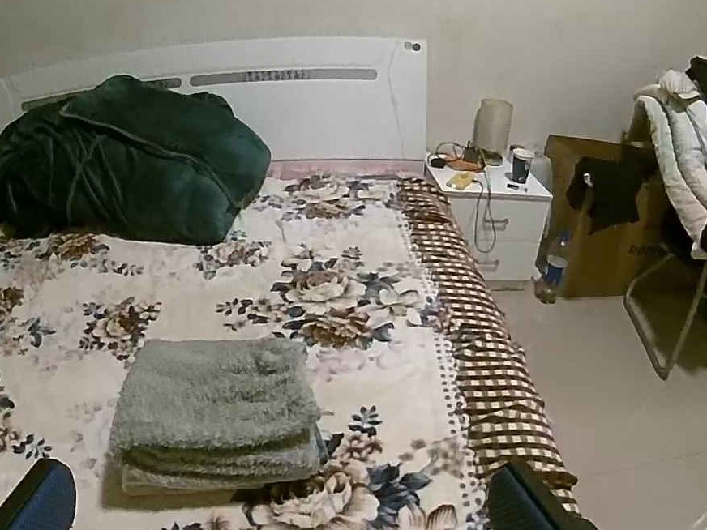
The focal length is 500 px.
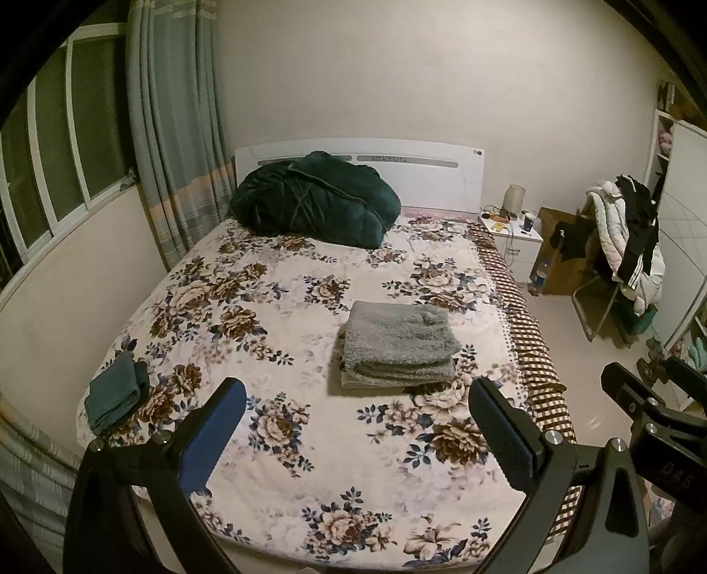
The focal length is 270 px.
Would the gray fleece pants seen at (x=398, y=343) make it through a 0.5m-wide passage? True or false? True
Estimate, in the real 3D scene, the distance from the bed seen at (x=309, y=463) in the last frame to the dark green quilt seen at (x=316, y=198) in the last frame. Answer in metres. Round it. Measured point to point, the bed seen at (x=309, y=463) in the last frame and the dark green quilt seen at (x=316, y=198) in the last frame are 1.18m apart.
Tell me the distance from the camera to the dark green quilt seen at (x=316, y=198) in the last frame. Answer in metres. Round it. The dark green quilt seen at (x=316, y=198) in the last frame is at a depth of 1.30m.
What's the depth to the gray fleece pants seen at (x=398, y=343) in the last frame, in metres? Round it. The gray fleece pants seen at (x=398, y=343) in the last frame appears at a camera distance of 0.69m.
